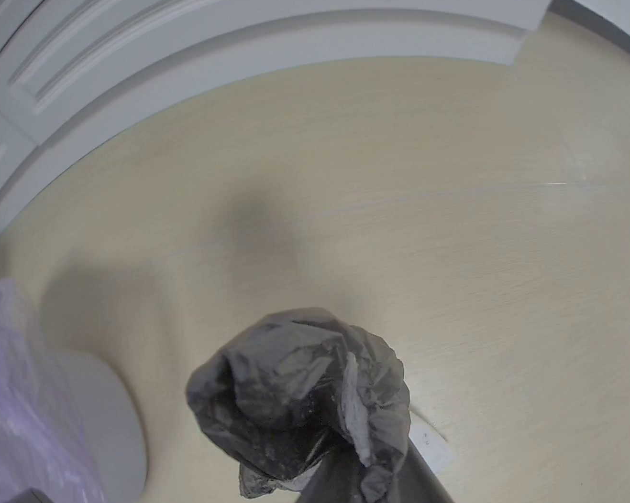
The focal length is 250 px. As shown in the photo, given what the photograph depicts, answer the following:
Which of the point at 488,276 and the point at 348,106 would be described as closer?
the point at 488,276

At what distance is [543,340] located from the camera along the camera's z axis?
16.3 centimetres

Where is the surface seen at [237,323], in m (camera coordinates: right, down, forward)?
(-0.072, 0.062, 0.218)

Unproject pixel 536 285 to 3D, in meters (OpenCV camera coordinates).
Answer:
(0.218, 0.026, 0.183)

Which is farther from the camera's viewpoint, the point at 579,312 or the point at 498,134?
the point at 498,134

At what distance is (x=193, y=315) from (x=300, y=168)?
0.595 feet

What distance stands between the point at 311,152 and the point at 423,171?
121mm

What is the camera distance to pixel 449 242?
0.21 m

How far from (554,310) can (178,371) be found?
0.38 meters

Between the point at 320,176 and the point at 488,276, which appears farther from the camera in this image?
the point at 320,176

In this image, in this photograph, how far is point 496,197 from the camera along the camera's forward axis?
0.22 metres

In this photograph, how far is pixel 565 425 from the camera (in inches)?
4.93

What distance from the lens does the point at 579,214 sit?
7.88 inches

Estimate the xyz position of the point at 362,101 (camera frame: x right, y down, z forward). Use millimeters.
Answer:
(52, -191, 292)

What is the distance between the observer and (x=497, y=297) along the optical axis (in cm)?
18.7

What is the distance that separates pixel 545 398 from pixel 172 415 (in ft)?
1.20

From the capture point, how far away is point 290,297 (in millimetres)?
218

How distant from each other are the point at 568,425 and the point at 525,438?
0.198ft

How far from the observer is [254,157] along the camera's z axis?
281mm

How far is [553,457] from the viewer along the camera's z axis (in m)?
0.12

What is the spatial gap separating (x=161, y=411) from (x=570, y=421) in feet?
1.38
